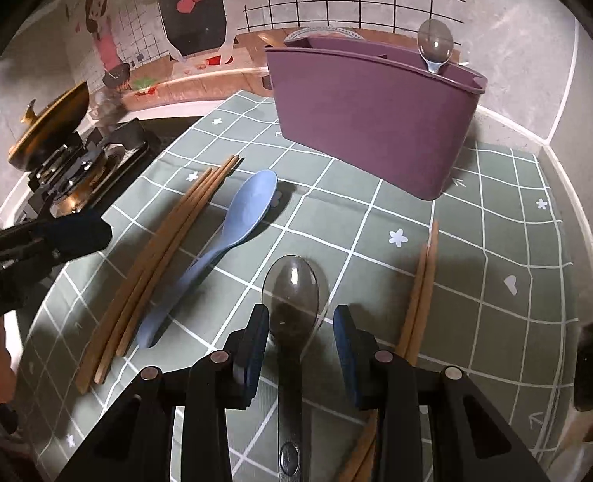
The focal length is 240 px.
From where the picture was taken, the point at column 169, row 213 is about 19.6cm away.
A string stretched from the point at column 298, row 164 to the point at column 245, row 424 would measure 20.6cm.
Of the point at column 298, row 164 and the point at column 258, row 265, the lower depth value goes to the point at column 258, row 265.
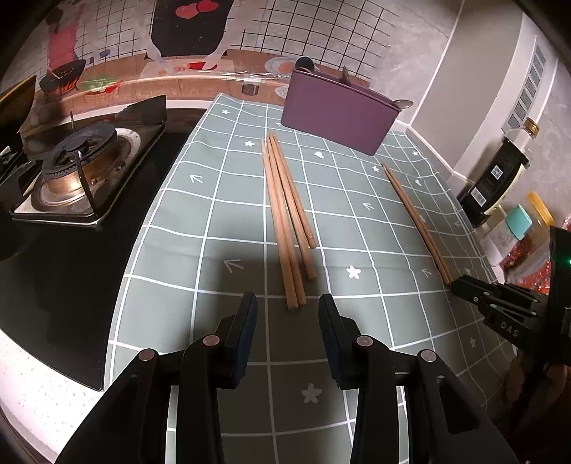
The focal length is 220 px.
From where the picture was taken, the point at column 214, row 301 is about 13.9cm away.
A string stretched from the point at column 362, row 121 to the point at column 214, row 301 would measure 33.6cm.
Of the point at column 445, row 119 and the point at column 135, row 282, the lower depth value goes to the point at column 135, row 282.
